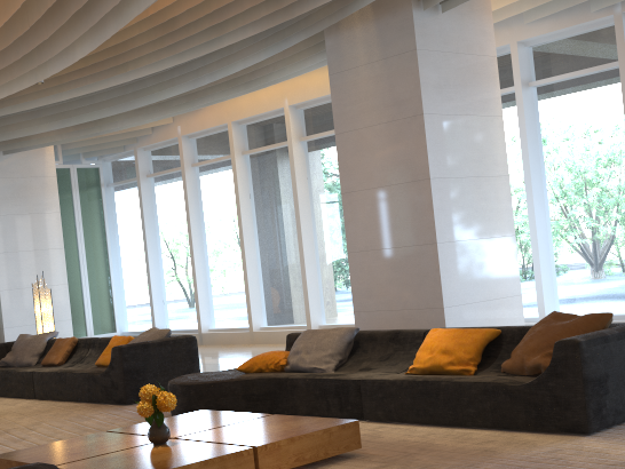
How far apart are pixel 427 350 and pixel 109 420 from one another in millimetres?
3095

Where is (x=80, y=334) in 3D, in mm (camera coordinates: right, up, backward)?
(-4169, -1805, -18288)

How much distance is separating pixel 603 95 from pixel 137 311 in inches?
404

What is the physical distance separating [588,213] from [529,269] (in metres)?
1.08

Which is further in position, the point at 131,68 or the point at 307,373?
the point at 131,68

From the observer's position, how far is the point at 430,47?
9.92 m

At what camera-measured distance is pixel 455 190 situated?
9.97 meters

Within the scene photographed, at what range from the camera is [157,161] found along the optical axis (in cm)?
1792

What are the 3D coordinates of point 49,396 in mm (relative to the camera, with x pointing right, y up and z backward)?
(-2789, -1722, -10786)

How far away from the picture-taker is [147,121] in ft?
49.9

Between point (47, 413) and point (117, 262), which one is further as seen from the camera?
point (117, 262)

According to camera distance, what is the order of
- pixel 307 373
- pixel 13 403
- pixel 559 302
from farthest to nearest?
pixel 559 302 > pixel 13 403 > pixel 307 373

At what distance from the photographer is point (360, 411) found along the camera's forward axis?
7315 millimetres

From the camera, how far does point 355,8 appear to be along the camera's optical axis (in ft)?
31.5

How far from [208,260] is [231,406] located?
29.7 ft

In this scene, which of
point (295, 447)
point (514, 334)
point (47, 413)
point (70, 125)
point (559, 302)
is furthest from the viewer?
point (70, 125)

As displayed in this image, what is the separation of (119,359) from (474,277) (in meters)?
3.55

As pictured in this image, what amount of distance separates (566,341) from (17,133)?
36.9ft

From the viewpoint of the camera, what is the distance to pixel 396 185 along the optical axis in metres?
10.1

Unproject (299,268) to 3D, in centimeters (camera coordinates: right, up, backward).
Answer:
(-20, -51, -1529)

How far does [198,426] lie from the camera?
649 cm

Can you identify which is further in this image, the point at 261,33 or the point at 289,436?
the point at 261,33

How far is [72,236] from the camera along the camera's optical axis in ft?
60.3
